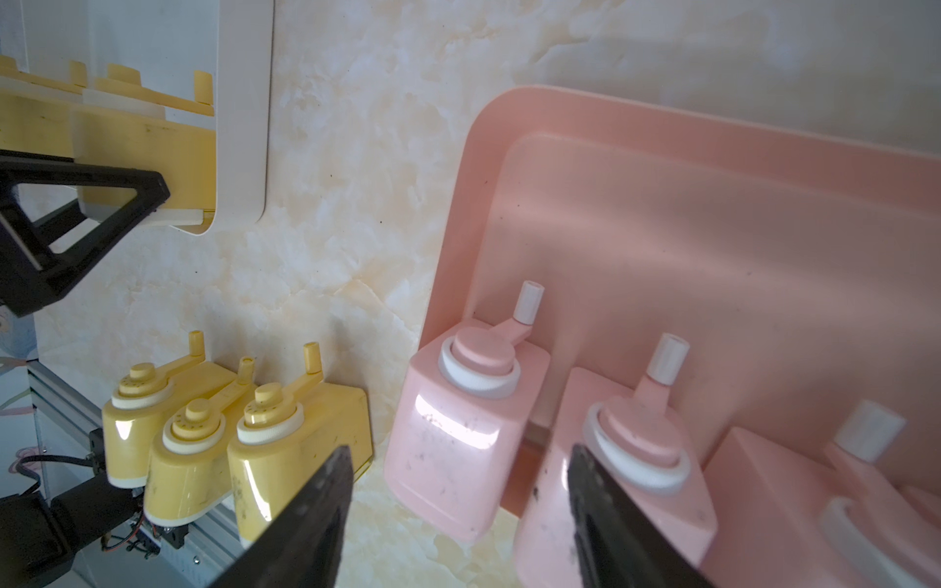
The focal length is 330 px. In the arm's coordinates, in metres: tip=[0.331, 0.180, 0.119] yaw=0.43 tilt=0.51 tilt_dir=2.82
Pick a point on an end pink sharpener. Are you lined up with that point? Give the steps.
End pink sharpener: at (475, 376)
Spot straight below the gripper: (491, 419)
Offset right in the picture: about -0.008 m
Offset up in the picture: about 0.012 m
Picture right, in the arm's axes = (cos(yaw), sin(yaw)) = (cos(0.43), sin(0.43)) = (0.909, 0.417)
Picture up, in the arm's axes = (-sin(yaw), cos(yaw)) = (-0.417, 0.909)
Move = offset right * picture right + offset up * picture up = -0.008 * (0.909, 0.417) + 0.012 * (-0.417, 0.909) = (-0.012, 0.008) m
Target = tip + move = (0.331, 0.180) + (-0.012, 0.008) = (0.319, 0.188) m
Distance to move = sqrt((-0.012)^2 + 0.008^2) = 0.014 m
Lined up (within 0.02 m)? 0.014 < 0.02, so yes
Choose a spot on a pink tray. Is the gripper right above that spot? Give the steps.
Pink tray: at (756, 239)
Spot straight below the gripper: (491, 419)
Offset right in the picture: about 0.097 m
Offset up in the picture: about 0.061 m
Picture right, in the arm's axes = (cos(yaw), sin(yaw)) = (cos(0.43), sin(0.43)) = (0.909, 0.417)
Picture up, in the arm's axes = (-sin(yaw), cos(yaw)) = (-0.417, 0.909)
Move = offset right * picture right + offset up * picture up = 0.097 * (0.909, 0.417) + 0.061 * (-0.417, 0.909) = (0.063, 0.096) m
Target = tip + move = (0.331, 0.180) + (0.063, 0.096) = (0.394, 0.276) m
Distance to move = sqrt(0.063^2 + 0.096^2) = 0.115 m
Lined up (within 0.02 m)? 0.115 >= 0.02, so no
